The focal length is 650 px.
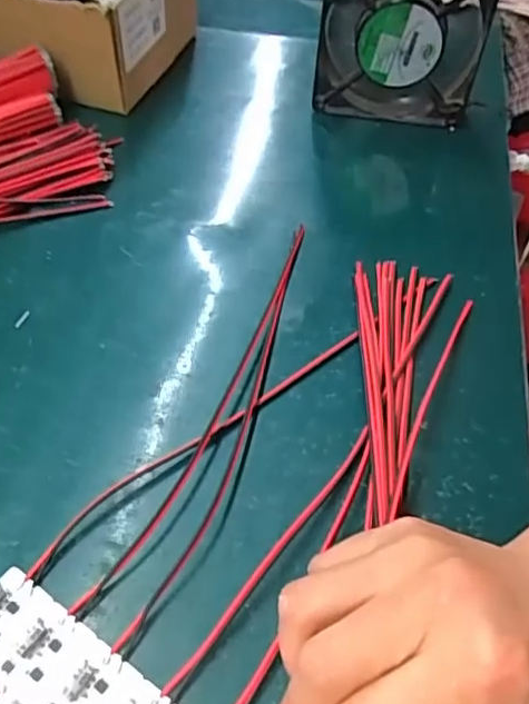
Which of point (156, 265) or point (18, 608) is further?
point (156, 265)

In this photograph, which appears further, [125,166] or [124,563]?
[125,166]

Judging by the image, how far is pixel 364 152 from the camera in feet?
1.788

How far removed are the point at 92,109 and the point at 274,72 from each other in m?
0.166

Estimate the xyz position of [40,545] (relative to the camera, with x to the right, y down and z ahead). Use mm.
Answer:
(-100, 87, 285)

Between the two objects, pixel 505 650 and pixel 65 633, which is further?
pixel 65 633

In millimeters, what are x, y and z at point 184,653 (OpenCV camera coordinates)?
(-32, 121, 257)

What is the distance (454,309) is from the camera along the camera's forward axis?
15.66 inches

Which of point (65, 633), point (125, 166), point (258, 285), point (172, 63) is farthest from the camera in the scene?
point (172, 63)

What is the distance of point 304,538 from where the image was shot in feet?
0.964

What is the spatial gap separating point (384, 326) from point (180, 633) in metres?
0.204

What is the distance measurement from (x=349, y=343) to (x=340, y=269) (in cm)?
7.3

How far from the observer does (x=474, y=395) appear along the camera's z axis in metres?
0.353

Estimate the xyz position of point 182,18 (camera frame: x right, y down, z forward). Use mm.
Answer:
(-73, -292, 577)

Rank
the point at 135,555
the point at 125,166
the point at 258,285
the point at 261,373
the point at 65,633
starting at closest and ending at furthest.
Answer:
the point at 65,633, the point at 135,555, the point at 261,373, the point at 258,285, the point at 125,166

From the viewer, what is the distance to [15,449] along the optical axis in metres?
0.318

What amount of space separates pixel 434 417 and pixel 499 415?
0.034m

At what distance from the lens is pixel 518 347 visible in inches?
15.03

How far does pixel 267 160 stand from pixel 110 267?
6.40 inches

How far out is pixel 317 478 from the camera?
0.312 m

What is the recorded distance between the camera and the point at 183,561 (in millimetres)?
285

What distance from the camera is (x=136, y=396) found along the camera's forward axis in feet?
1.133

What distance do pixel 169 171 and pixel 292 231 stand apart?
0.113 meters
